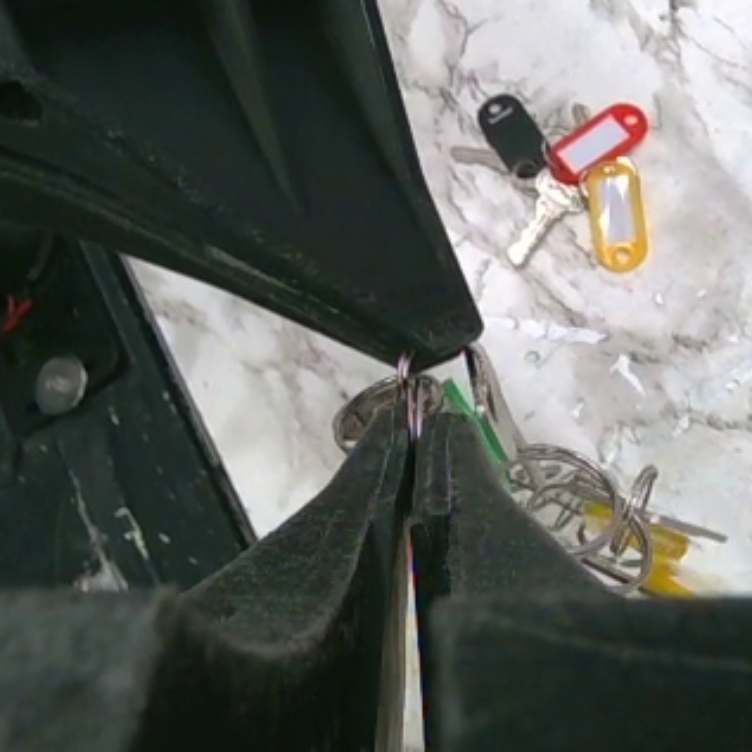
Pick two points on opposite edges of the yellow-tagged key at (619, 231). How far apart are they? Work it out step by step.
True size ≈ 4.8 cm
Edge pixels: (609, 163), (625, 271)
Size in pixels = sqrt((625 - 609)^2 + (271 - 163)^2) = 109 px
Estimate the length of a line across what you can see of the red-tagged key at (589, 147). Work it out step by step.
True size ≈ 4.9 cm
Edge pixels: (554, 172), (645, 111)
Size in pixels = sqrt((645 - 554)^2 + (172 - 111)^2) = 110 px
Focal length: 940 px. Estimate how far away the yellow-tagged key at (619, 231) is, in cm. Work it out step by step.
Depth = focal length * true size / size in pixels = 940 * 4.8 / 109 = 41.4 cm
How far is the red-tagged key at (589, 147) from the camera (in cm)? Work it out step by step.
Depth = focal length * true size / size in pixels = 940 * 4.9 / 110 = 41.9 cm
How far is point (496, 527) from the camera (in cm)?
9.5
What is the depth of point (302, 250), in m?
0.151
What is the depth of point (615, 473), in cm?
37.5
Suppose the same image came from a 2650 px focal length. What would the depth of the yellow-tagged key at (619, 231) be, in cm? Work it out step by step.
Depth = focal length * true size / size in pixels = 2650 * 4.8 / 109 = 116.7 cm
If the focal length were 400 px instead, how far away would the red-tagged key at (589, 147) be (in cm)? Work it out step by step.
Depth = focal length * true size / size in pixels = 400 * 4.9 / 110 = 17.8 cm
